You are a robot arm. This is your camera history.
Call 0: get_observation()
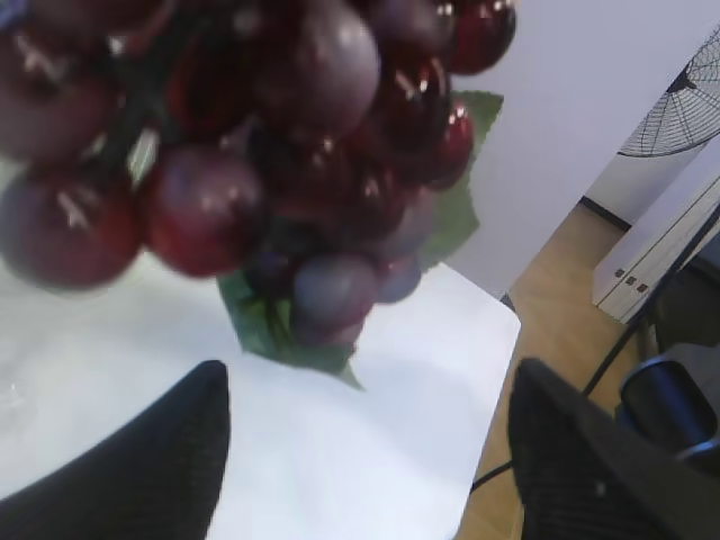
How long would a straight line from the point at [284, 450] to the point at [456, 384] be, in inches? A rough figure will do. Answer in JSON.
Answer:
{"value_in": 9}
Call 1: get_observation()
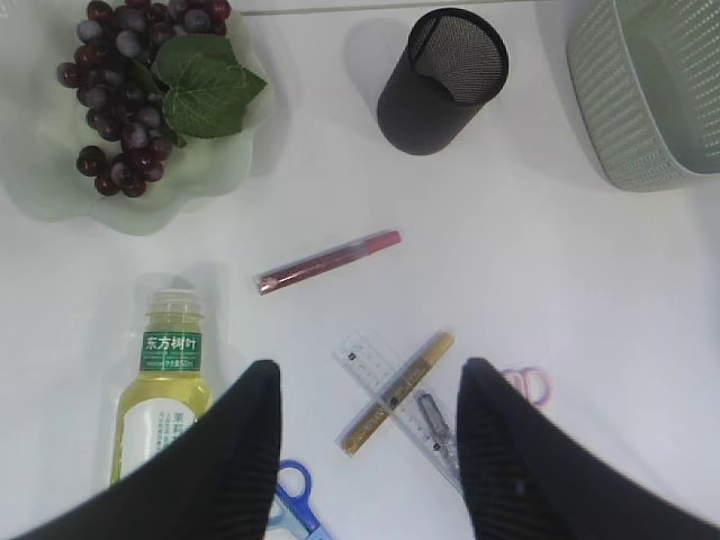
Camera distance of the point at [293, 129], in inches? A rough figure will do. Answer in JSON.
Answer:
{"value_in": 20}
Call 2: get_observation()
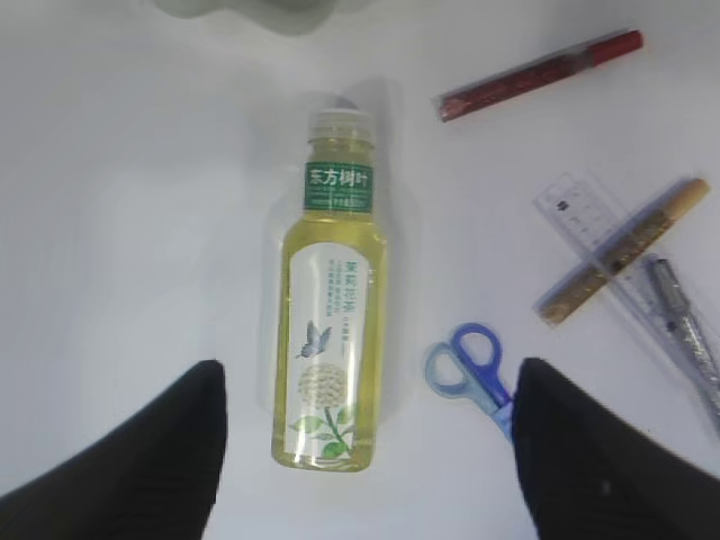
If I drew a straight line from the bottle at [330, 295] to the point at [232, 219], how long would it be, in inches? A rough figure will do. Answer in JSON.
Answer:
{"value_in": 4}
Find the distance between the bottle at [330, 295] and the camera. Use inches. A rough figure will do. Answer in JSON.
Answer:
{"value_in": 12}
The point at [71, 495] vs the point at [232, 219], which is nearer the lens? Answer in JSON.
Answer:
{"value": "point at [71, 495]"}
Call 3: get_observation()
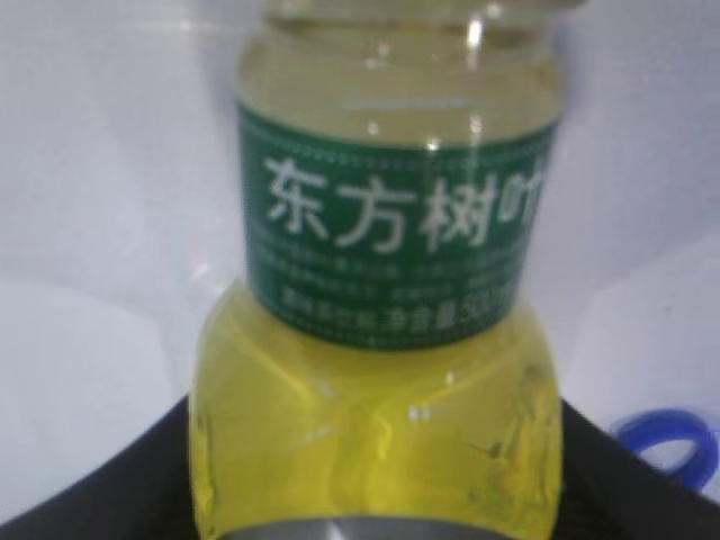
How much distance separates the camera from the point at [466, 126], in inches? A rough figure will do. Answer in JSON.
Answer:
{"value_in": 4}
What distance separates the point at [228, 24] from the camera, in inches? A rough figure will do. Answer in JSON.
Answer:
{"value_in": 4}
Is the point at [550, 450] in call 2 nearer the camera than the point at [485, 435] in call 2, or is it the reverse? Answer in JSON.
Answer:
{"value": "point at [550, 450] in call 2"}
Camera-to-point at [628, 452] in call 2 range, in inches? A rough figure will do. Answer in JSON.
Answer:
{"value_in": 3}
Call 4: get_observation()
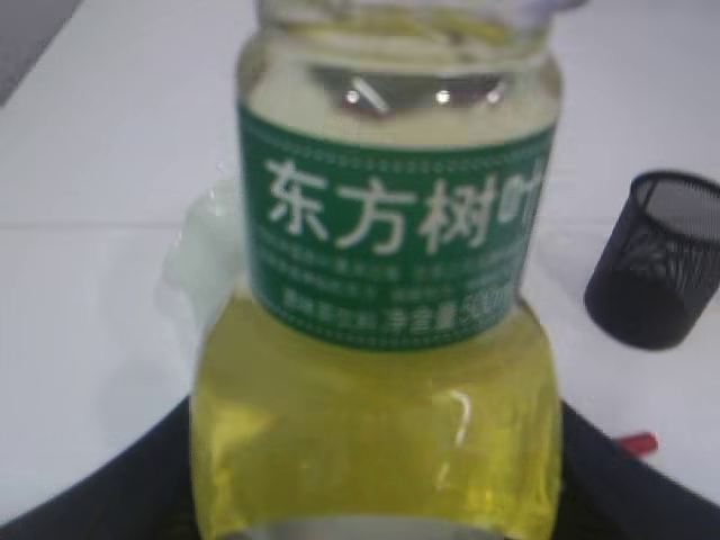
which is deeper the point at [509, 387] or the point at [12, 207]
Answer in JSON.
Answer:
{"value": "point at [12, 207]"}
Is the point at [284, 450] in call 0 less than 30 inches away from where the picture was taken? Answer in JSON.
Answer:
{"value": true}
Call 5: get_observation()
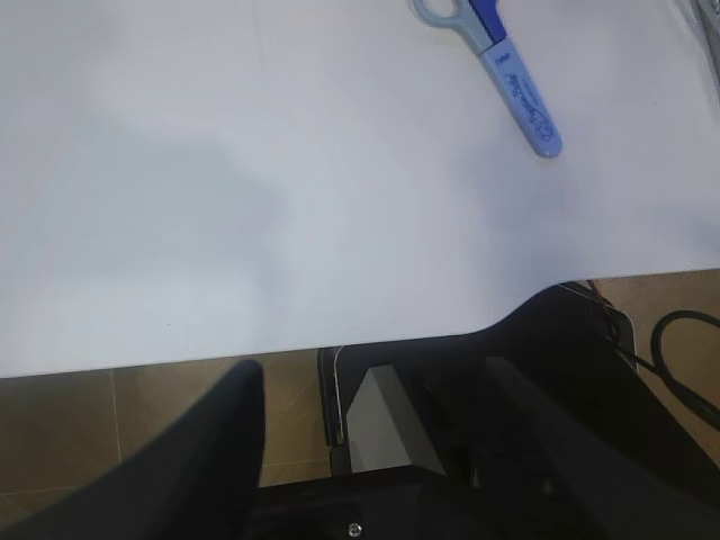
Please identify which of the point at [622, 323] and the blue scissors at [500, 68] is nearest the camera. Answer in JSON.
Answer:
{"value": "blue scissors at [500, 68]"}
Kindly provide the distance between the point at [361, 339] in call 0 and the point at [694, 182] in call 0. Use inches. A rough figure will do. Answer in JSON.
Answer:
{"value_in": 79}
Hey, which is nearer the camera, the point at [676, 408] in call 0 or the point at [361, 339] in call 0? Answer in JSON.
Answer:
{"value": "point at [676, 408] in call 0"}
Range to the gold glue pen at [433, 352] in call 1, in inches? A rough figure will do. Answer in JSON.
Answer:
{"value_in": 19}
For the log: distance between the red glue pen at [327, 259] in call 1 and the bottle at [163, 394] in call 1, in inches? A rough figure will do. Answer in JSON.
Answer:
{"value_in": 7}
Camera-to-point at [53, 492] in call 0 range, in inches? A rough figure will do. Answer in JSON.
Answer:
{"value_in": 3}
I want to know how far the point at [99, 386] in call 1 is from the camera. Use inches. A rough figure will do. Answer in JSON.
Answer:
{"value_in": 16}
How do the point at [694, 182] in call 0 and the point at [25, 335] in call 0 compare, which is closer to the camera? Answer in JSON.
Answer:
{"value": "point at [25, 335] in call 0"}
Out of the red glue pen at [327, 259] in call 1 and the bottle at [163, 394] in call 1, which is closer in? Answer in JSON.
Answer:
{"value": "bottle"}
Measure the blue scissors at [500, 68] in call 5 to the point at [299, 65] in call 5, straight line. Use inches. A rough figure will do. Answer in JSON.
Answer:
{"value_in": 4}
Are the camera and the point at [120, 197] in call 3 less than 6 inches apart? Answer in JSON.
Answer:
{"value": true}
